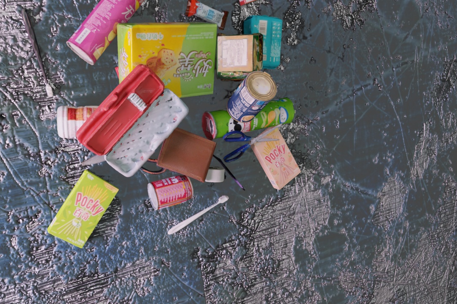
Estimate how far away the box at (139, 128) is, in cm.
79.3
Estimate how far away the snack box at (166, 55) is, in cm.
84.0
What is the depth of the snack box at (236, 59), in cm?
88.9
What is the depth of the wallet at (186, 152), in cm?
90.5
